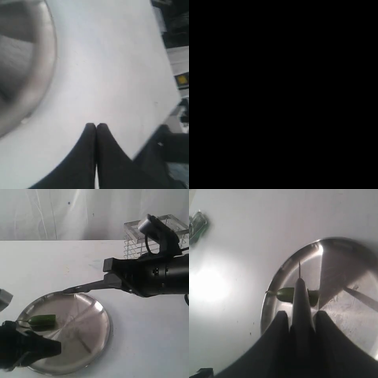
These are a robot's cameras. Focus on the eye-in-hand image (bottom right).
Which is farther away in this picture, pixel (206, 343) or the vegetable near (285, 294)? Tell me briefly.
The farther one is pixel (206, 343).
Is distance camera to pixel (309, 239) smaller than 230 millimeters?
No
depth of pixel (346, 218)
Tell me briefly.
The depth is 373 millimeters.
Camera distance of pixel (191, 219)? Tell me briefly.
853 millimeters from the camera.
